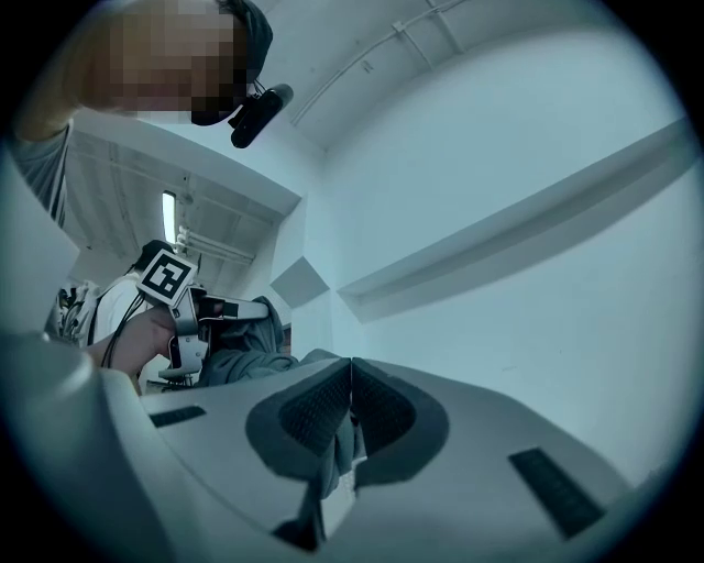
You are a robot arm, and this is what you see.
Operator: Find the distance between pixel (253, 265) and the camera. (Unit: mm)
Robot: around 2432 mm
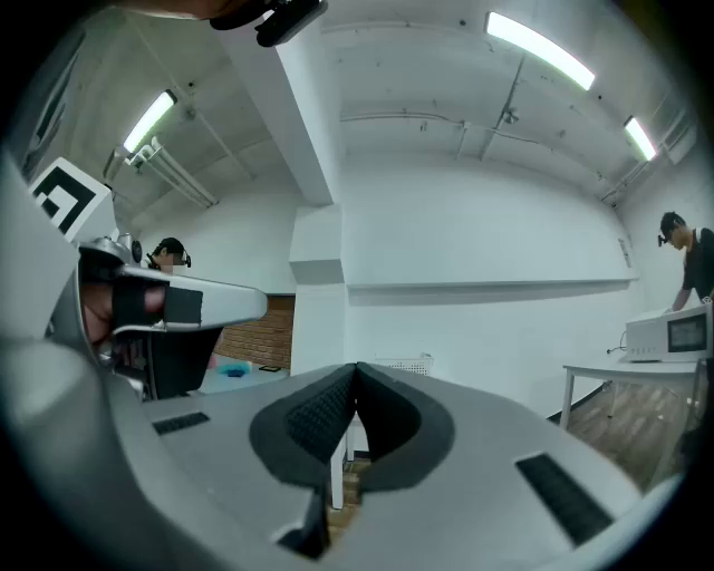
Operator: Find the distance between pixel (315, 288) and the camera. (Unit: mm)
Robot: around 1252 mm
